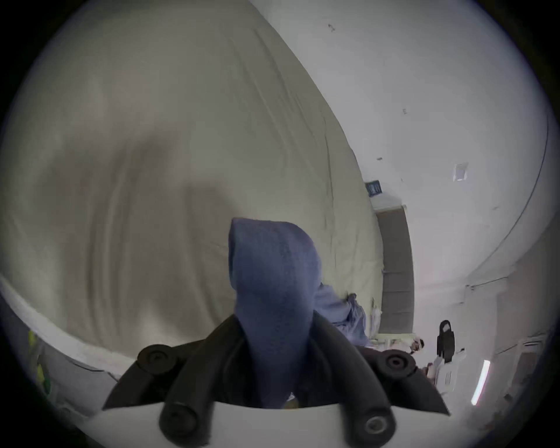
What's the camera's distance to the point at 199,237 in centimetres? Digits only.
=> 14.7
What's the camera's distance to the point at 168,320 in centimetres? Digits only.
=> 10.7
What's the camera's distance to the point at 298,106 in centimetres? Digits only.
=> 37.4
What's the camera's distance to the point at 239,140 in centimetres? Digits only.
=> 20.1
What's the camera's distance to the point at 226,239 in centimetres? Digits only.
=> 17.1
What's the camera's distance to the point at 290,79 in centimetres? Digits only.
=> 38.0
